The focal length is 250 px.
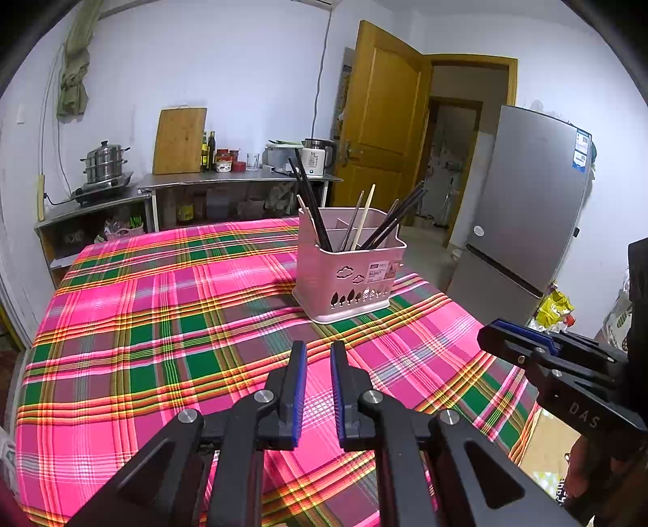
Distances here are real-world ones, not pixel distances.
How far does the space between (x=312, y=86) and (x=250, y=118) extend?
543mm

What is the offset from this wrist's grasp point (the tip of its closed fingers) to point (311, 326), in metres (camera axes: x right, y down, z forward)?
(-0.013, 0.025, 0.215)

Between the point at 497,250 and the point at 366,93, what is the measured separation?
129.0 cm

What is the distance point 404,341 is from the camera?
0.343 metres

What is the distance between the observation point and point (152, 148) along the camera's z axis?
1.142 metres

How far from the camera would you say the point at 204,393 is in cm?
22.8

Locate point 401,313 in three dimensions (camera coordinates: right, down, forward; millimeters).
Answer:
(133, 50, 399)

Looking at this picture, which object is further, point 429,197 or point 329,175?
point 429,197

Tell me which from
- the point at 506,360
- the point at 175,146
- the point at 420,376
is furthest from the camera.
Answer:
the point at 175,146

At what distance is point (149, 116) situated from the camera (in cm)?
101.4

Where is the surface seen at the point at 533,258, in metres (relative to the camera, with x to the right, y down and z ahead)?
(0.939, -0.111, 0.797)

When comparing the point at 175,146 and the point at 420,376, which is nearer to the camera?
the point at 420,376

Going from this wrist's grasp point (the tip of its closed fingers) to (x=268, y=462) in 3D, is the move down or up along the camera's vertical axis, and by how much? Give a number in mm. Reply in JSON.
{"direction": "down", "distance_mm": 127}

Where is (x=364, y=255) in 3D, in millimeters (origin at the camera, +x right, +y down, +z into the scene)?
(57, -37, 324)

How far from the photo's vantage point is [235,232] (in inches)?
23.48

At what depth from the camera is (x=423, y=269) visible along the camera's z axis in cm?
225.7

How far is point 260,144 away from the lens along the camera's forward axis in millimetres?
1517

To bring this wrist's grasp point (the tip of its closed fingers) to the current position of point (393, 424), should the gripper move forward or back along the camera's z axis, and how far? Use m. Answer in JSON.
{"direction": "back", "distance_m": 0.066}

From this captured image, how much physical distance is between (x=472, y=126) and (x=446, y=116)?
1.452 ft

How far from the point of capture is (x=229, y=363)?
0.270 metres

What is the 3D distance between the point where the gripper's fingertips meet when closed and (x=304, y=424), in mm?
140

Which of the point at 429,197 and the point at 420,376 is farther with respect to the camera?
the point at 429,197

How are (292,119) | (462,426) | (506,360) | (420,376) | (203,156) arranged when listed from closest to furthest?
1. (462,426)
2. (506,360)
3. (420,376)
4. (203,156)
5. (292,119)

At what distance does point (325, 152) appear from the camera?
1.344 m

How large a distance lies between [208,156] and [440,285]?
2.095 meters

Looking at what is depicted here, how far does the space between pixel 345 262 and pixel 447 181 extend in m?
4.147

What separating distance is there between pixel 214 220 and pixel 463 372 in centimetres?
161.5
